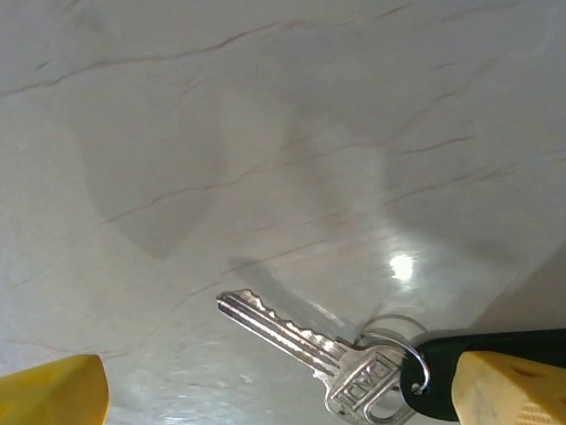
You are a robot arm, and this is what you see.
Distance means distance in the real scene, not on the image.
distance from point (x=369, y=105) to point (x=127, y=269)? Answer: 7.6cm.
Judging from the image, how far is point (x=385, y=296) from point (x=164, y=178)? Answer: 5.5cm.
Need depth of point (x=385, y=296) from the camera. Answer: 9.3cm.
Which is nearer to the camera, would you say: point (x=127, y=269) or point (x=472, y=190)? Answer: Point (x=472, y=190).
From the camera's point of view, is point (x=164, y=178) or point (x=381, y=23) farther away? Answer: Point (x=164, y=178).
What distance is point (x=492, y=384) from the camera at? Answer: 8.0cm.
point (x=369, y=105) further than 4cm from cam
Return a boolean. Answer: True
